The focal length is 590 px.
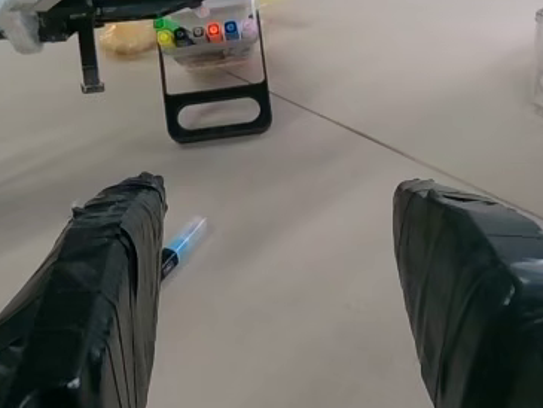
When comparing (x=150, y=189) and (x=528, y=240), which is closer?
(x=528, y=240)

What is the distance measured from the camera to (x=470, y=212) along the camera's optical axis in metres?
0.081

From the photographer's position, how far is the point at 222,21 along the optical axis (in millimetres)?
402

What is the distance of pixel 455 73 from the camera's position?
0.460 m

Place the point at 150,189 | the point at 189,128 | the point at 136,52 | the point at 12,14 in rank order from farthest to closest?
the point at 136,52
the point at 189,128
the point at 12,14
the point at 150,189

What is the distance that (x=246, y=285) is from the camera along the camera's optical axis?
30.2 centimetres

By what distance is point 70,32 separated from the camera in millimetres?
302

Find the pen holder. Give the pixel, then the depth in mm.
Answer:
(211, 67), 439 mm

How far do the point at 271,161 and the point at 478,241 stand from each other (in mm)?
321

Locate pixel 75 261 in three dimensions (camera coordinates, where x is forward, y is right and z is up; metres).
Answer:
(0.068, -0.023, -0.007)

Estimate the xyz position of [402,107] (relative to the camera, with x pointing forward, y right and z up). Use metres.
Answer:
(0.428, 0.094, 0.070)

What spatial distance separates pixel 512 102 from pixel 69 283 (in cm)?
41.3

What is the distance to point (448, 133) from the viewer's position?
1.304ft

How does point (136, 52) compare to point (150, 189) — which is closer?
point (150, 189)

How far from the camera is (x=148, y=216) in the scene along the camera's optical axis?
8.8 cm

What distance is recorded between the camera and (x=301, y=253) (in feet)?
1.038

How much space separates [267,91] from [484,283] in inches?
14.42

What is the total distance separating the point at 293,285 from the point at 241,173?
109 mm
